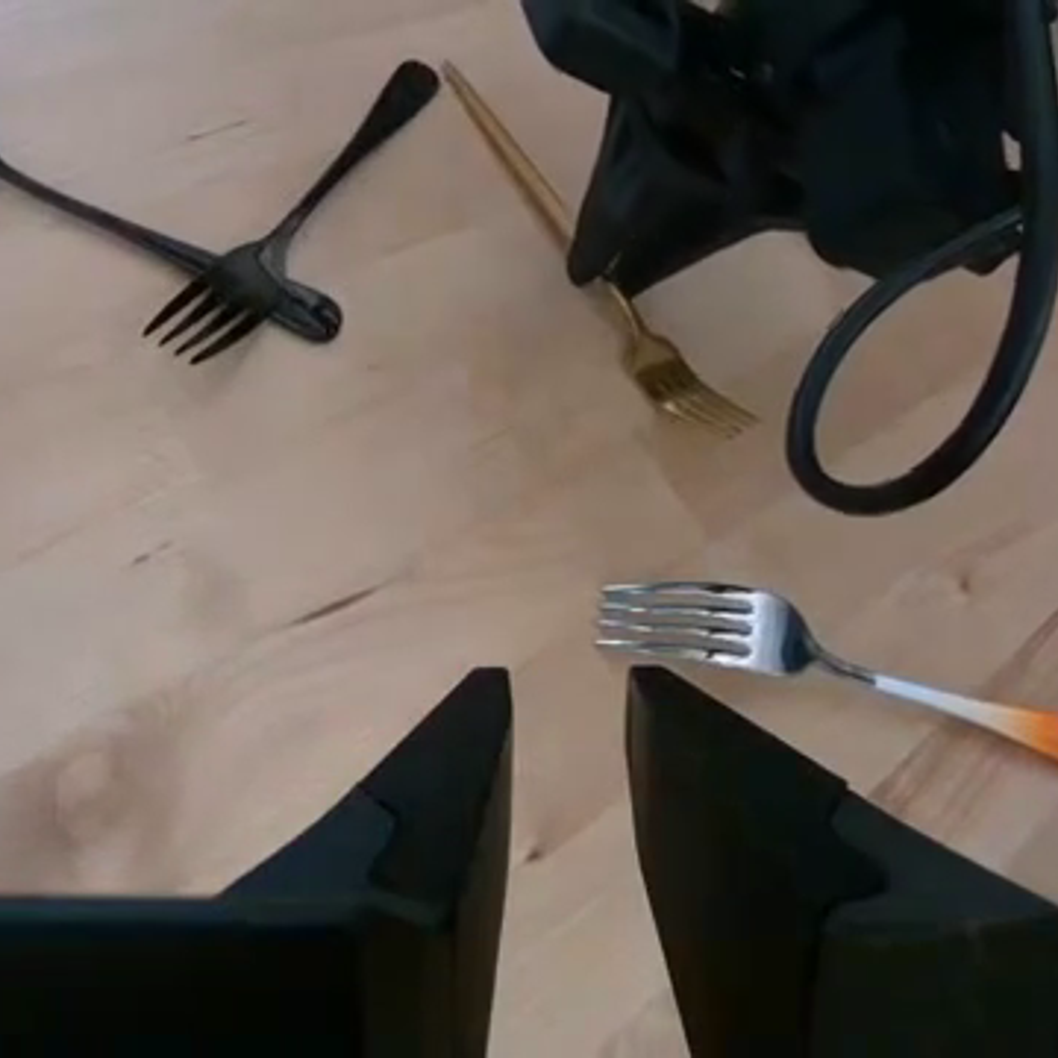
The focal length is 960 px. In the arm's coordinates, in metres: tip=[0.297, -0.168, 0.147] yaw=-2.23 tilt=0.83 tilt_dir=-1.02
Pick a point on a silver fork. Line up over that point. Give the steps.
Silver fork: pixel (724, 627)
Spot straight below the gripper: (294, 842)
Offset right in the picture ≈ 0.119 m
Offset up in the picture ≈ 0.064 m
Picture right, in the arm's axes = (cos(yaw), sin(yaw)) = (cos(-2.23), sin(-2.23)) = (-0.612, -0.790)
Picture up, in the arm's axes = (-sin(yaw), cos(yaw)) = (0.790, -0.612)
Move = offset right * picture right + offset up * picture up = 0.119 * (-0.612, -0.790) + 0.064 * (0.790, -0.612) = (-0.022, -0.133) m
Target = tip + move = (0.297, -0.168) + (-0.022, -0.133) = (0.275, -0.301) m
Length of the move = sqrt((-0.022)^2 + (-0.133)^2) = 0.135 m
Already lined up (within 0.02 m)? 0.135 >= 0.02, so no
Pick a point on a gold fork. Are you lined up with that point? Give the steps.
Gold fork: pixel (659, 368)
Spot straight below the gripper: (294, 842)
Offset right in the picture ≈ 0.117 m
Offset up in the picture ≈ 0.167 m
Picture right, in the arm's axes = (cos(yaw), sin(yaw)) = (cos(-2.23), sin(-2.23)) = (-0.612, -0.790)
Picture up, in the arm's axes = (-sin(yaw), cos(yaw)) = (0.790, -0.612)
Move = offset right * picture right + offset up * picture up = 0.117 * (-0.612, -0.790) + 0.167 * (0.790, -0.612) = (0.060, -0.195) m
Target = tip + move = (0.297, -0.168) + (0.060, -0.195) = (0.357, -0.363) m
Length of the move = sqrt(0.060^2 + (-0.195)^2) = 0.204 m
Lined up (within 0.02 m)? 0.204 >= 0.02, so no
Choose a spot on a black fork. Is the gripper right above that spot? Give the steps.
Black fork: pixel (227, 298)
Spot straight below the gripper: (294, 842)
Offset right in the picture ≈ -0.034 m
Offset up in the picture ≈ 0.161 m
Picture right, in the arm's axes = (cos(yaw), sin(yaw)) = (cos(-2.23), sin(-2.23)) = (-0.612, -0.790)
Picture up, in the arm's axes = (-sin(yaw), cos(yaw)) = (0.790, -0.612)
Move = offset right * picture right + offset up * picture up = -0.034 * (-0.612, -0.790) + 0.161 * (0.790, -0.612) = (0.148, -0.072) m
Target = tip + move = (0.297, -0.168) + (0.148, -0.072) = (0.445, -0.240) m
Length of the move = sqrt(0.148^2 + (-0.072)^2) = 0.165 m
Lined up (within 0.02 m)? 0.165 >= 0.02, so no
